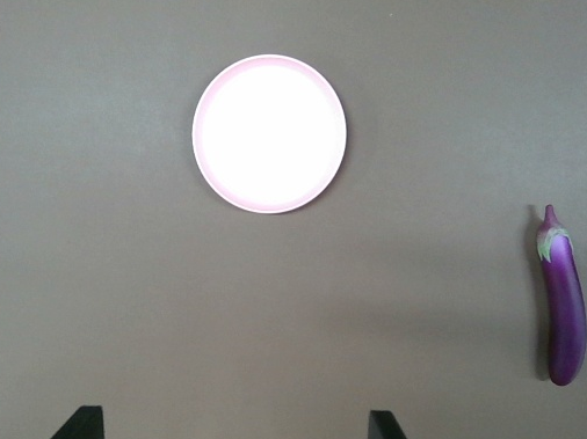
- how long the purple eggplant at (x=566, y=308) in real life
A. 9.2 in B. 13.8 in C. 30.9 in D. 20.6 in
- A
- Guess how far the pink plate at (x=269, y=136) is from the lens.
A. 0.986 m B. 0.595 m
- B
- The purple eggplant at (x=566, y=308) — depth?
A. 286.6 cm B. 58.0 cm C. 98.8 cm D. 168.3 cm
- B
